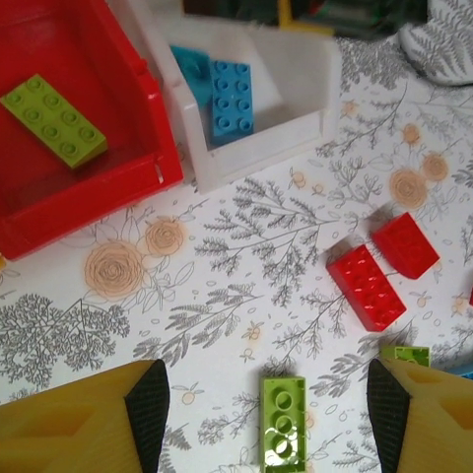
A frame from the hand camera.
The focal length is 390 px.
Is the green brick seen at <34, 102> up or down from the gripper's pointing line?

Go up.

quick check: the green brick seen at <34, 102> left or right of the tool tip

That's left.

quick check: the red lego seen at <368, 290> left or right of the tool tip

That's right.

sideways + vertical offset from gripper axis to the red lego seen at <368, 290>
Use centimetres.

Go 8.1 cm right and 9.6 cm down.

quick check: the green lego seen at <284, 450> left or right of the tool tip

That's right.

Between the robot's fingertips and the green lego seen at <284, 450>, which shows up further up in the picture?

In the picture, the robot's fingertips appear further up.

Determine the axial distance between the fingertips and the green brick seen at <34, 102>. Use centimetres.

That'd be 19.9 cm.

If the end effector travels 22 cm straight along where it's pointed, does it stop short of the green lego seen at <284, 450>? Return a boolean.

False

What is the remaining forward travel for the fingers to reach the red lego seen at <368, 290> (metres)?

0.181 m forward.

